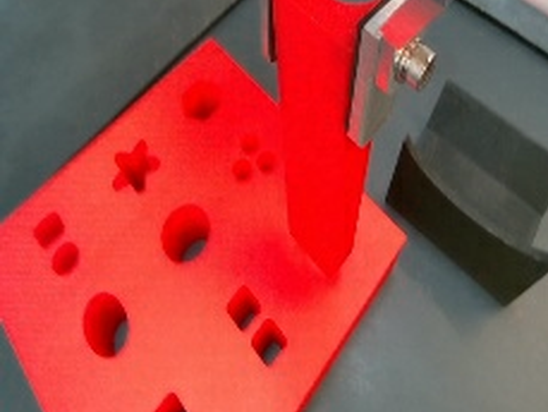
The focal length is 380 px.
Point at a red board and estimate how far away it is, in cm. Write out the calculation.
Position in the image: (106, 243)
Edges: (64, 171), (297, 411)
Size in pixels = sqrt((297 - 64)^2 + (411 - 171)^2) = 334 px
True size: about 22.8 cm
Distance from the camera = focal length * true size / size in pixels = 380 * 22.8 / 334 = 25.9 cm
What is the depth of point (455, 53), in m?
0.420
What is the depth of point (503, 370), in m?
0.286
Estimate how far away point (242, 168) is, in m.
0.311
